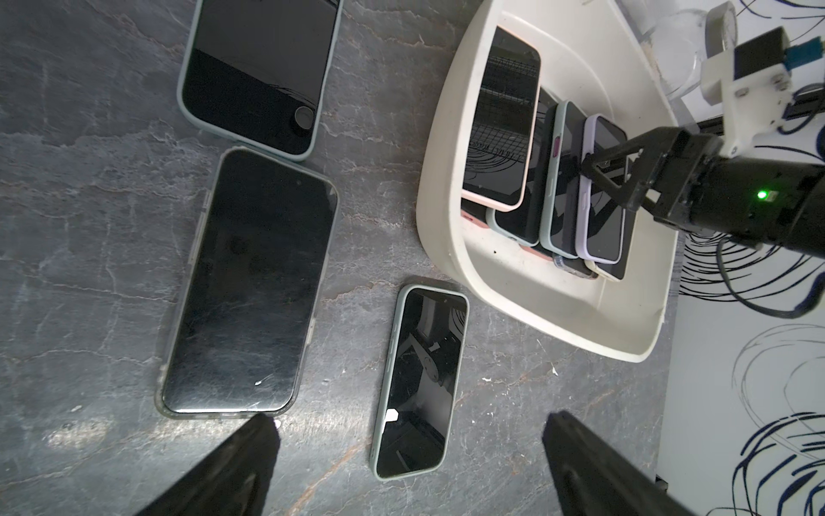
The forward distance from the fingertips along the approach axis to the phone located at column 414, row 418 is 10.1 centimeters.
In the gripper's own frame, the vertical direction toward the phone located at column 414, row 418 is down.
